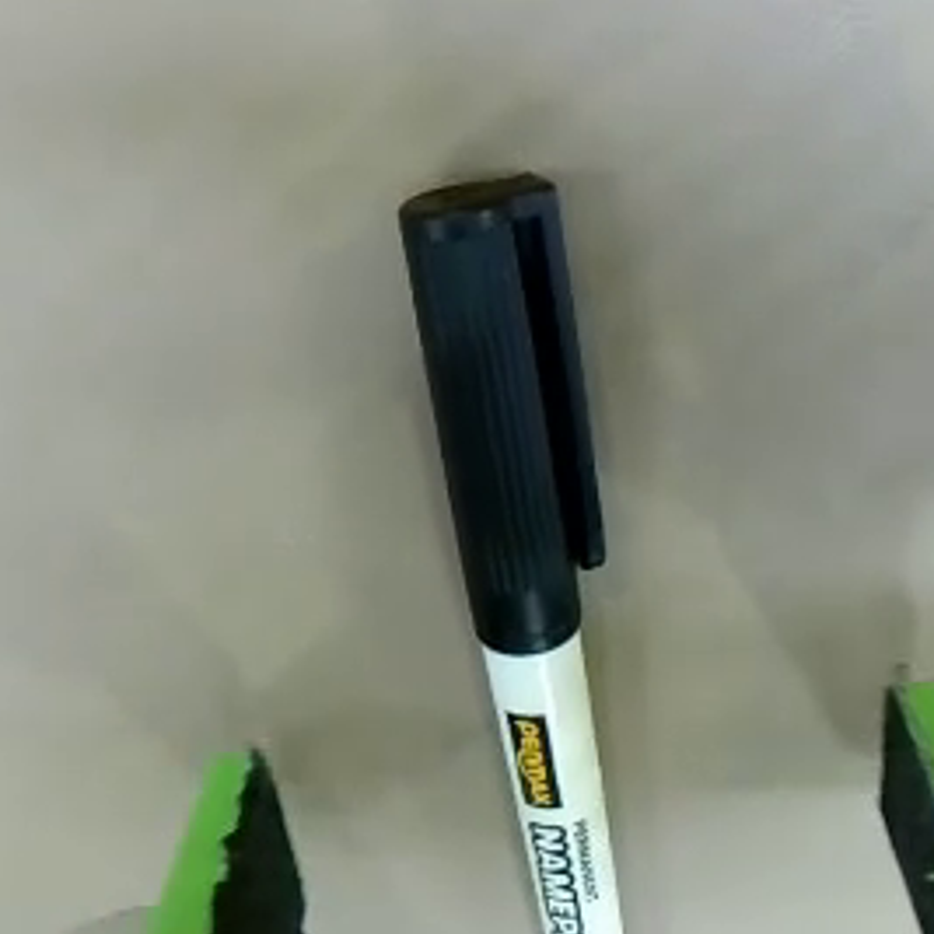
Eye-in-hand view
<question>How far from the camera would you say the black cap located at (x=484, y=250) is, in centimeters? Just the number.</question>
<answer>12.3</answer>
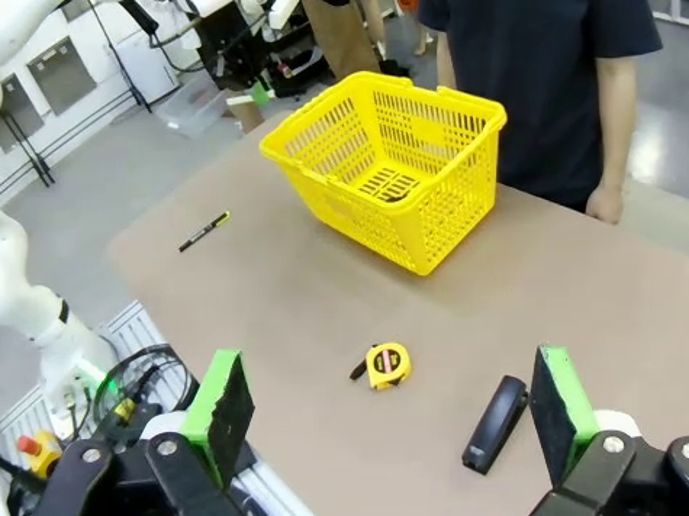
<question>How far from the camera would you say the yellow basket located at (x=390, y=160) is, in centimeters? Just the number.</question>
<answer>103.1</answer>
